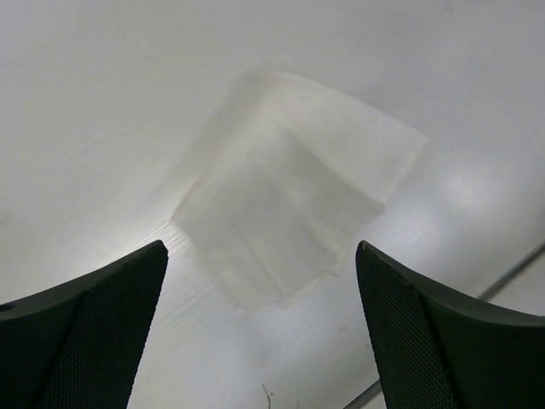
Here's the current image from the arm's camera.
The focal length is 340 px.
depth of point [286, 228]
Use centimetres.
approx. 40.0 centimetres
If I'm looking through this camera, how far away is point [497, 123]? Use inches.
approx. 17.5 inches
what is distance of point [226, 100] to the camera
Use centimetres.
approx. 38.9 centimetres
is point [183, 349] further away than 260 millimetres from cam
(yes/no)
yes
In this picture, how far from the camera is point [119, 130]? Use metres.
approx. 0.372 metres
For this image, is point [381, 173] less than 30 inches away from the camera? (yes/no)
yes
